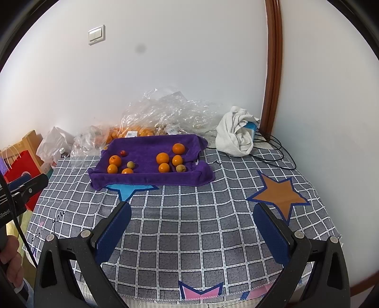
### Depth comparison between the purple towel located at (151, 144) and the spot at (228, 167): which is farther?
The purple towel located at (151, 144) is more distant.

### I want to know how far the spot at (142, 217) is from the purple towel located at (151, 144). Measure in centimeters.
Close to 30.2 cm.

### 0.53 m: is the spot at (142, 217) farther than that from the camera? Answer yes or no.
No

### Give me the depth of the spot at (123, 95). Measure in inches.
It's about 22.2 in away.

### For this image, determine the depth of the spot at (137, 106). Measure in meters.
It's 0.574 m away.

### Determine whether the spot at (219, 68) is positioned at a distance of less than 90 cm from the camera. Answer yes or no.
Yes

